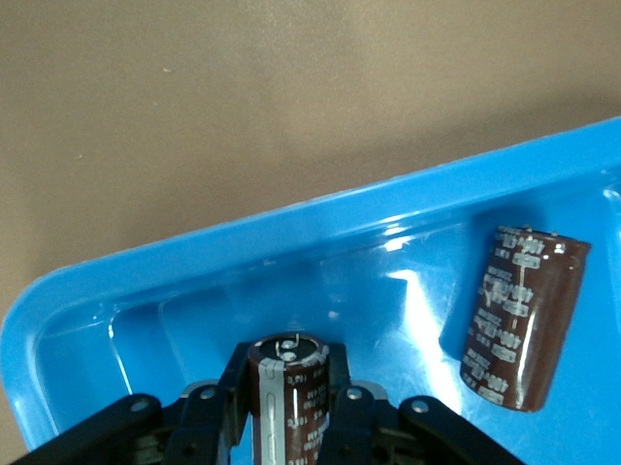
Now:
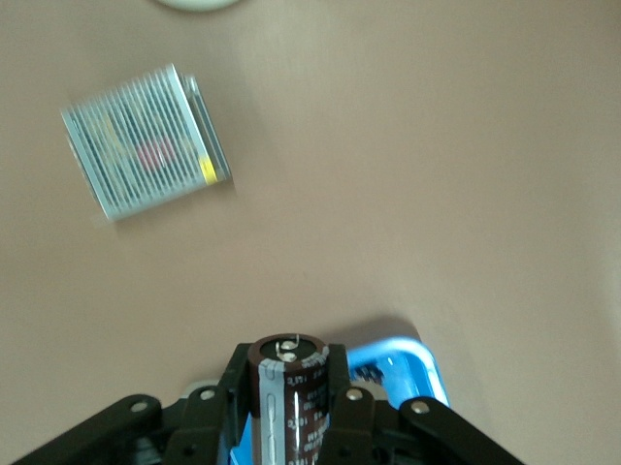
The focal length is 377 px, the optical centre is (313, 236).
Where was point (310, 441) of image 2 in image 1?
moved
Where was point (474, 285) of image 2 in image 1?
out of view
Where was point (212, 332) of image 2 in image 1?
[114, 105]
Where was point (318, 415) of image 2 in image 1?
moved
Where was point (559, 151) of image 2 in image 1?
out of view
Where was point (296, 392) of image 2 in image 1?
moved
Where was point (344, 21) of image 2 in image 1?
out of view
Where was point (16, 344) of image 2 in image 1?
out of view
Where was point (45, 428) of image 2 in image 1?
out of view
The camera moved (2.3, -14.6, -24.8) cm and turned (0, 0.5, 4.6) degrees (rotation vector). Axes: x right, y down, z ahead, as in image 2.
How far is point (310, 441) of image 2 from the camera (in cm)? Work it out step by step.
In image 1: it moved, so can't triangulate
Estimated depth ≈ 13.4 cm
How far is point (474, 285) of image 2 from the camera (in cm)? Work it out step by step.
In image 1: out of view, so can't triangulate
Estimated depth ≈ 38.3 cm
